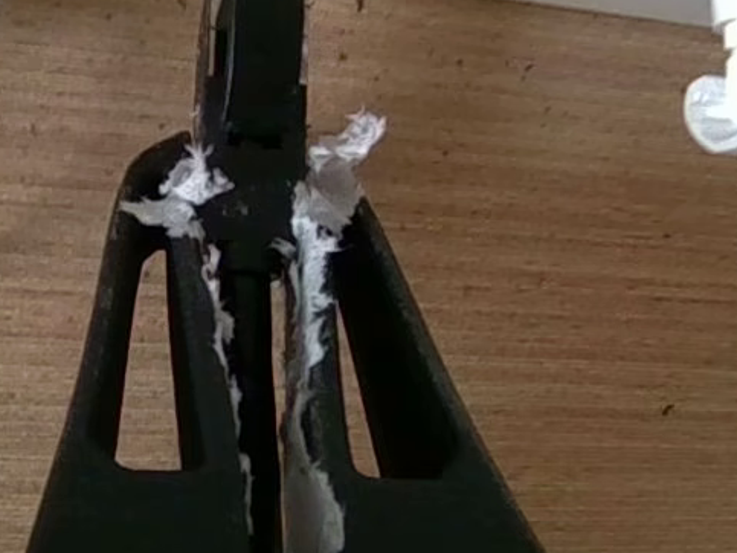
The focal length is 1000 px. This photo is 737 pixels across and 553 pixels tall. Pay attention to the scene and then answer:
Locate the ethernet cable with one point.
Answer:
[254, 37]

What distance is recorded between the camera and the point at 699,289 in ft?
0.58

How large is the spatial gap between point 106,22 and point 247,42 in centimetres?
3.7

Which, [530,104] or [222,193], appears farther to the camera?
[530,104]

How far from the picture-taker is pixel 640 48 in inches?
6.93

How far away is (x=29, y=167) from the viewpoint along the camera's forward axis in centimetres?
13.3

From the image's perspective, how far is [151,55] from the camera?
0.14 meters

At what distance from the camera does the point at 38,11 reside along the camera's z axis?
0.13m

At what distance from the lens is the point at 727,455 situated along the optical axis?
0.587ft

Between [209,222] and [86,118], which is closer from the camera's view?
[209,222]

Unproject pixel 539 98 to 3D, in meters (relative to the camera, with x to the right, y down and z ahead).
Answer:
(0.026, -0.029, 0.168)

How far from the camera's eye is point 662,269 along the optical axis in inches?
6.92

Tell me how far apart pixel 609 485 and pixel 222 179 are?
92mm

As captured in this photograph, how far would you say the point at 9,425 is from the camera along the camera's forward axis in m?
0.13

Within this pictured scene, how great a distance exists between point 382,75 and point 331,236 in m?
0.05

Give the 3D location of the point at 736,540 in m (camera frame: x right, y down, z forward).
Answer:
(0.058, 0.042, 0.179)
